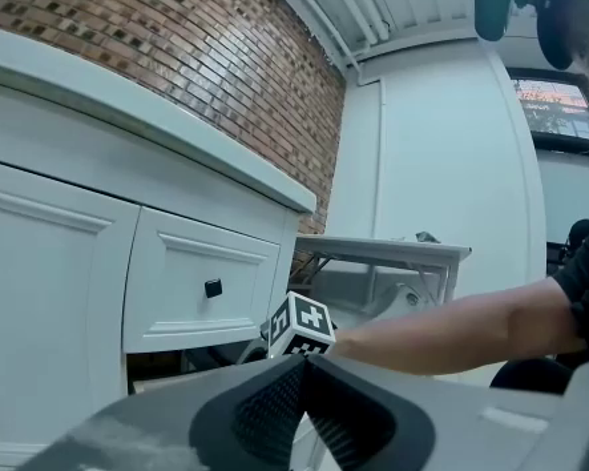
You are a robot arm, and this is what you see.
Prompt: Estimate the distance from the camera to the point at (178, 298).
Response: 11.5in.

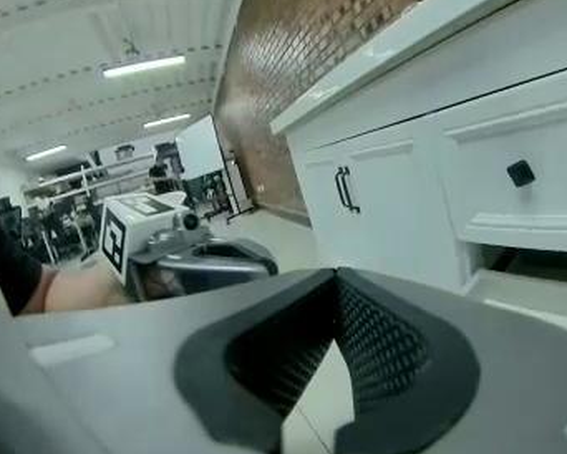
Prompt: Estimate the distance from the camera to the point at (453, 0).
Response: 6.3in.

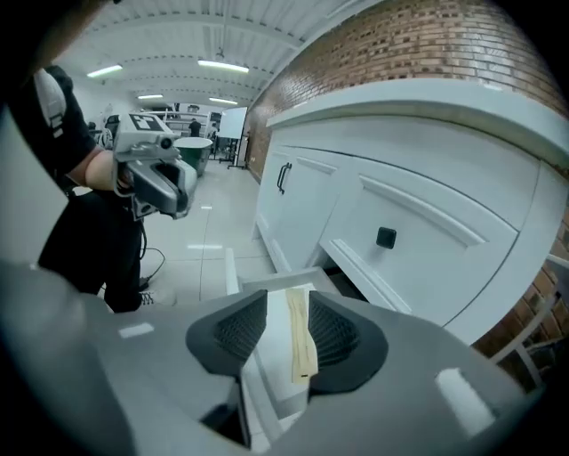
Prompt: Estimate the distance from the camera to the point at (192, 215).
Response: 42.3in.

